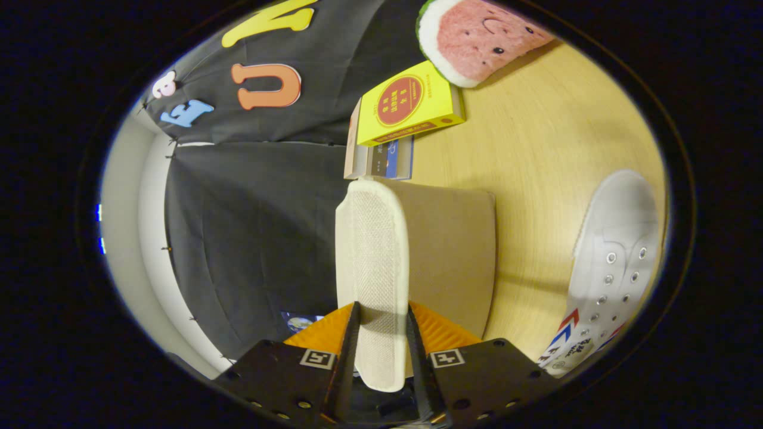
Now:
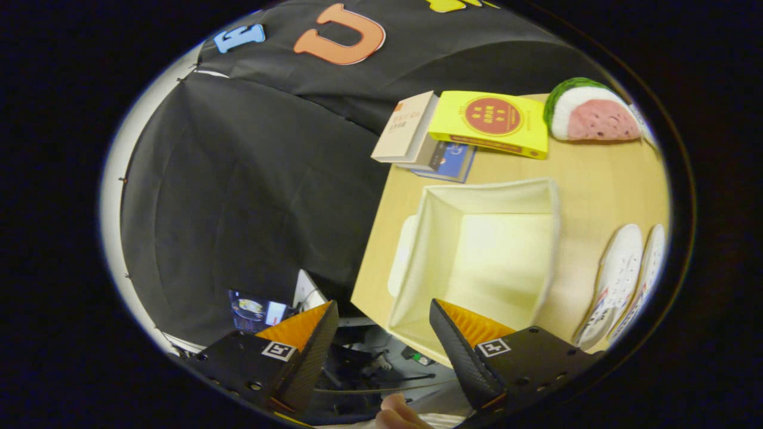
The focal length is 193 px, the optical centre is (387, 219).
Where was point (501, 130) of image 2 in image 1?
[406, 113]
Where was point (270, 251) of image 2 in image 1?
[309, 273]
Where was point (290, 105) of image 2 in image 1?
[278, 150]
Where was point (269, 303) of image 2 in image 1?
[316, 317]
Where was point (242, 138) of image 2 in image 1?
[253, 190]
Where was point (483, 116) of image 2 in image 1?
[390, 106]
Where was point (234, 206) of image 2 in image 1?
[268, 244]
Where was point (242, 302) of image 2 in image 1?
[292, 321]
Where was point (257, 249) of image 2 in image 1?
[298, 273]
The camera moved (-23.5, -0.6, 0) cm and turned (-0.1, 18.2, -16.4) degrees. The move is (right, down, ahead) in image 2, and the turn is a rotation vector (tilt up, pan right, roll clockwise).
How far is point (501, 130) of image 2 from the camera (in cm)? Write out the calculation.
Match in image 1: (406, 113)
Lens distortion: too large to triangulate
Estimated depth ~ 30.6 cm
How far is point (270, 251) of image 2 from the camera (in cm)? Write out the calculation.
Match in image 1: (309, 273)
Lens distortion: too large to triangulate
Estimated depth ~ 77.3 cm
